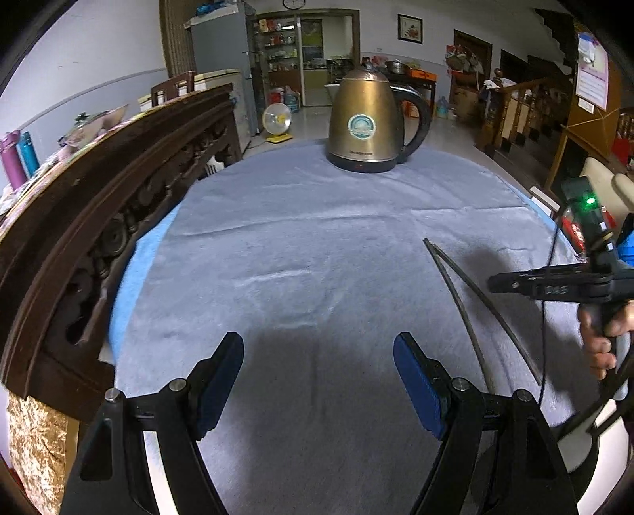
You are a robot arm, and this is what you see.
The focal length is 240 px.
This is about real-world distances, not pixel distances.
[request] distance between point (367, 466) and point (264, 215)?
[reply] About 357 mm apart.
[request] How much farther off is point (258, 113) than point (353, 244)?
[reply] Point (258, 113) sits 2098 mm further back.
[request] Relative to the camera, is point (226, 430) nearer than point (428, 156)?
[reply] yes
